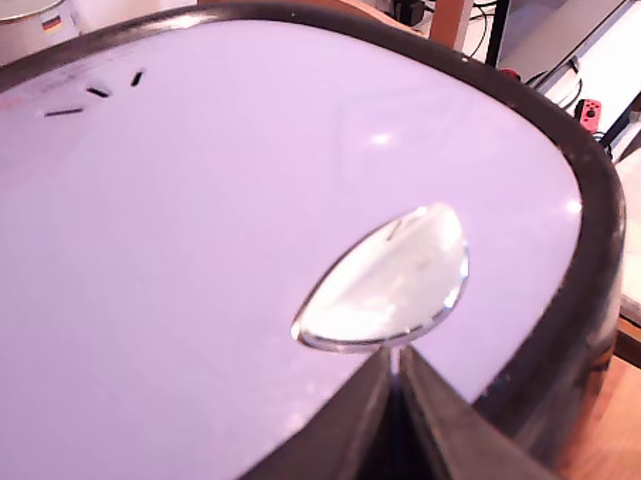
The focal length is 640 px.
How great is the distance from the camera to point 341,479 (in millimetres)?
83

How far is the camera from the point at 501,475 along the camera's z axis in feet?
0.266

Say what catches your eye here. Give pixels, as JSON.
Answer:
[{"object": "silver oval inset", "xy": [383, 281]}]

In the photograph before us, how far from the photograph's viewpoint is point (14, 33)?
1.484 feet

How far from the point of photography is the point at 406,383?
11.3cm
